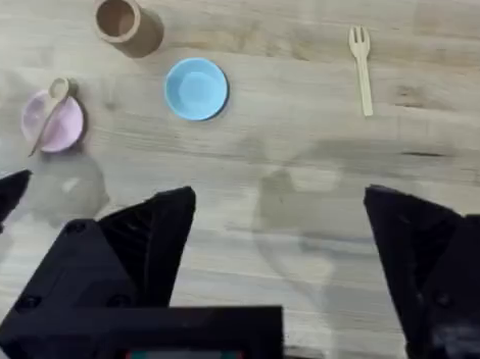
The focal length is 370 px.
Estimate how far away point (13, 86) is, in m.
0.481
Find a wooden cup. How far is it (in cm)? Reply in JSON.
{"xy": [128, 27], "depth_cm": 46.3}
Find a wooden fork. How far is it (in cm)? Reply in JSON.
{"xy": [360, 37], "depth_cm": 47.6}
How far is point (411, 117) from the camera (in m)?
0.480
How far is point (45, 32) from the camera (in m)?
0.479
